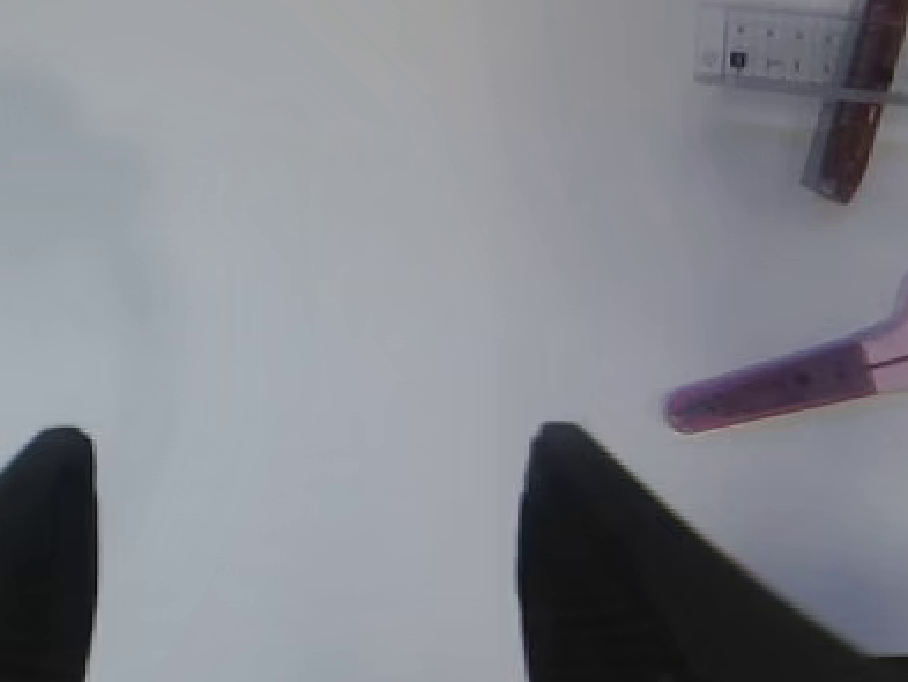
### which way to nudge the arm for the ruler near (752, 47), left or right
Relative to the end effector, the ruler near (752, 47) falls on the right.

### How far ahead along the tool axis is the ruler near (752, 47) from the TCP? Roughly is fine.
Moving straight along its axis, the tool tip reaches the level of the ruler near (752, 47) after 30 centimetres.

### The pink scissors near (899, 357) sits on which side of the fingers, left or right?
To grasp the pink scissors near (899, 357), the jaws have to slide right.

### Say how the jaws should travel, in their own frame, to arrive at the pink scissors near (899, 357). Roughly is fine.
The TCP reaches the pink scissors near (899, 357) after a tool-frame translation of 20 centimetres right, 12 centimetres down and 25 centimetres forward.

